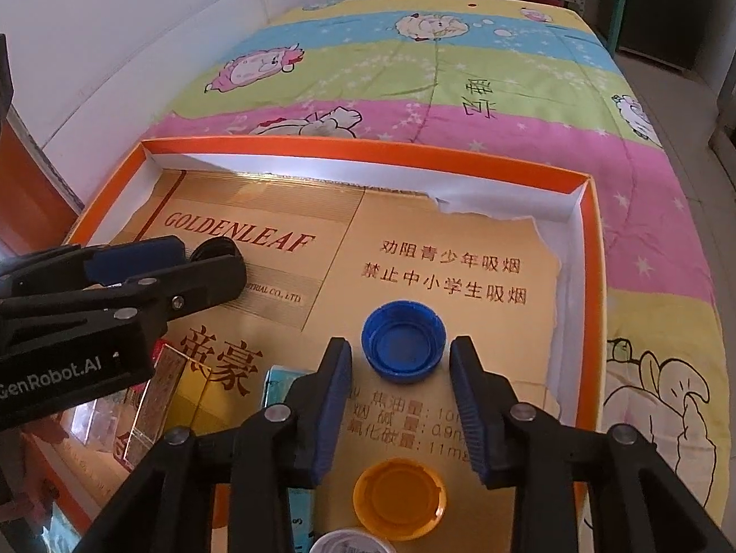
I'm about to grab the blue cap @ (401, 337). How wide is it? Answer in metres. It measures about 0.030 metres.
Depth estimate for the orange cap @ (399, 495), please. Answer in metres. Maybe 0.099 metres.
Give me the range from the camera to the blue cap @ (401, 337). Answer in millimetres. It's roughly 128 millimetres from the lens.
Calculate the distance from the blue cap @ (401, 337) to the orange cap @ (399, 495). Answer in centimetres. Around 5.9 centimetres.
